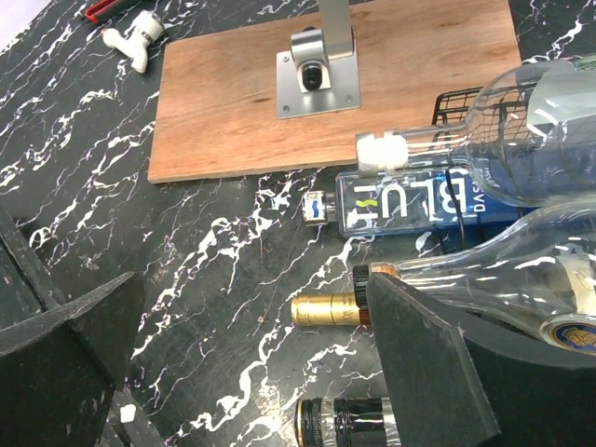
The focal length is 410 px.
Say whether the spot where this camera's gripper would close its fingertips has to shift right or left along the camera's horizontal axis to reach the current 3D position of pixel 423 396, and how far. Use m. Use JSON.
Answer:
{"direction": "right", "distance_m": 0.047}

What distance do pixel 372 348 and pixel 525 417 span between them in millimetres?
351

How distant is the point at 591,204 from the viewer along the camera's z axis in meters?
0.243

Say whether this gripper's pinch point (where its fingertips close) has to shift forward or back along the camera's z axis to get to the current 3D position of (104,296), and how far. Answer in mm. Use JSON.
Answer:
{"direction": "back", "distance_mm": 40}

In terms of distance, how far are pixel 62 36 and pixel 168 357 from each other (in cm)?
57.3

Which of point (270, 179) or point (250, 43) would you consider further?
point (250, 43)

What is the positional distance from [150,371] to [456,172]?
37.4cm

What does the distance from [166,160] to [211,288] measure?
0.178 meters

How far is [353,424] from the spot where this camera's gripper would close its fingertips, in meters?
0.140

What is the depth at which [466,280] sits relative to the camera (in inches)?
9.75

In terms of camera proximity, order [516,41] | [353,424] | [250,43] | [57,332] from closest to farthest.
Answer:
[57,332], [353,424], [516,41], [250,43]

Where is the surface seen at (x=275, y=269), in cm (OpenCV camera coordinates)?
(-2.6, 5.1, 44.6)

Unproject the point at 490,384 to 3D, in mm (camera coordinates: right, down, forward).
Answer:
(34, 29, 74)

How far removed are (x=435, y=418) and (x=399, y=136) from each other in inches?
8.52

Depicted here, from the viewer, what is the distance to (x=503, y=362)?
71 mm

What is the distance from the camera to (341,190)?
0.373 meters

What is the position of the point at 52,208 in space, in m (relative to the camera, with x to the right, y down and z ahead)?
(-0.346, -0.022, 0.537)

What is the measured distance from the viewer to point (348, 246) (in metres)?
0.439

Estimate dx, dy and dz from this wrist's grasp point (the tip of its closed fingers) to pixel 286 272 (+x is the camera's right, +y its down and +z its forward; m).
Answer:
(0.002, 0.033, 0.294)

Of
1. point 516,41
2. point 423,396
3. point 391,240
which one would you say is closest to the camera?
point 423,396

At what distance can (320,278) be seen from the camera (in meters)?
0.433

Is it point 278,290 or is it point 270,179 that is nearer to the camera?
point 278,290

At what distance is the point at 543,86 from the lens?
0.818ft

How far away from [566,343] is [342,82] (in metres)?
0.357

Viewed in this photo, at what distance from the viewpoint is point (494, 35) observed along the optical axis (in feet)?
1.547

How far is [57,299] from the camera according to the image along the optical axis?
1.631 feet

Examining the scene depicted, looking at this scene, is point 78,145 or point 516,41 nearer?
point 516,41
